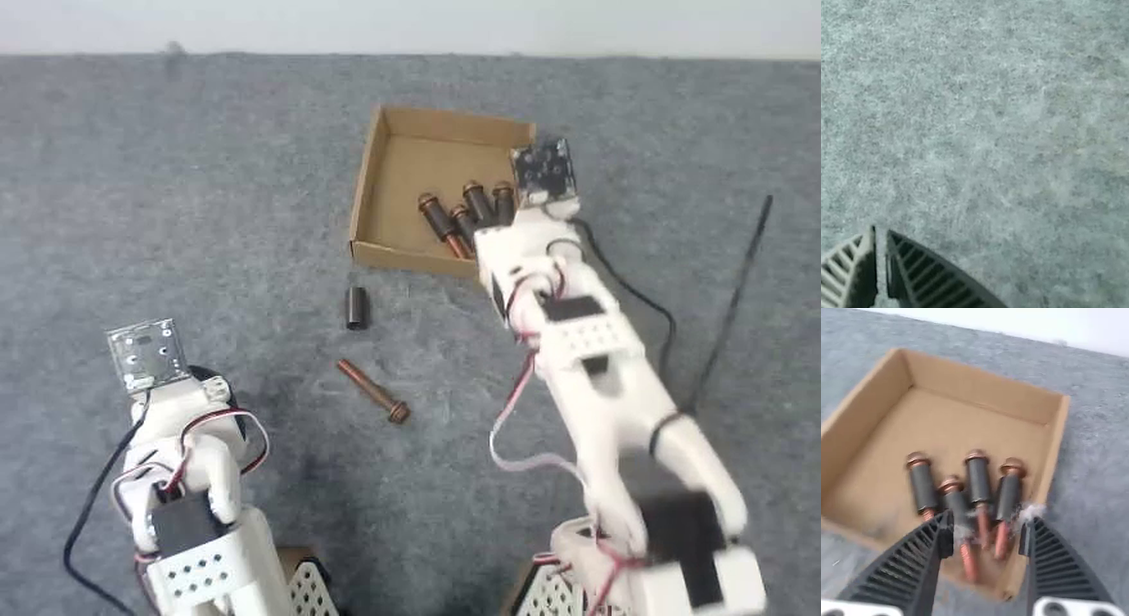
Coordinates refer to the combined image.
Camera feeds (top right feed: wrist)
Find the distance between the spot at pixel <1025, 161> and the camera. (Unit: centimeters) 19.5 cm
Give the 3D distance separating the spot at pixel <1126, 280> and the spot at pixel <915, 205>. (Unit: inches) 3.5 in
